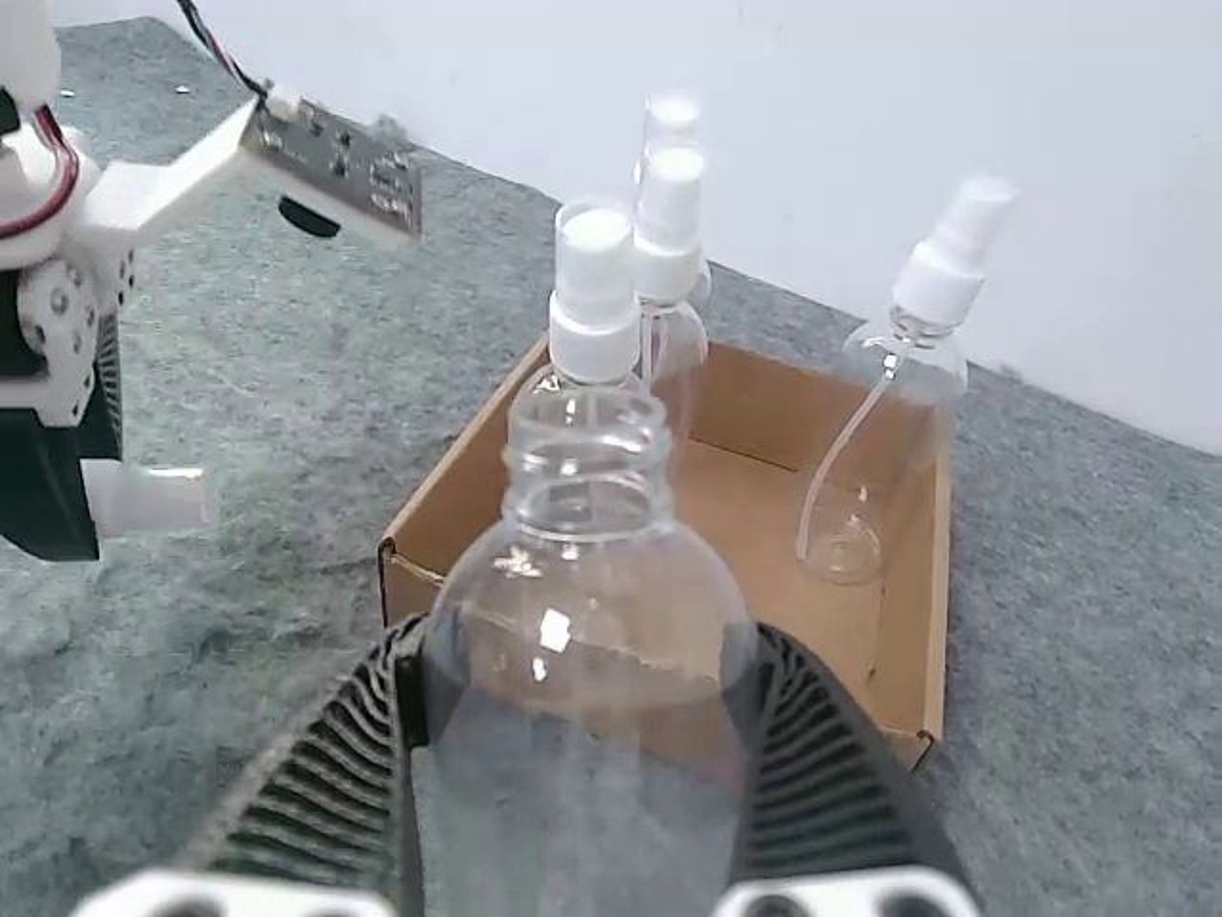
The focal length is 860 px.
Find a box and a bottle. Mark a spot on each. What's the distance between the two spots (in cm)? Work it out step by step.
Box: pixel (881, 631), depth ≈ 30.3 cm
Bottle: pixel (902, 363), depth ≈ 27.7 cm
Offset across the image ≈ 9.1 cm
Depth offset = 30.3 − 27.7 = 2.6 cm
Straight-line distance = √(offset across the image² + depth offset²) = √(9.1² + 2.6²) = 9.5 cm
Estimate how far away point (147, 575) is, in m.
0.280
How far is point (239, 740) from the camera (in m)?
0.244
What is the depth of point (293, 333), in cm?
39.3
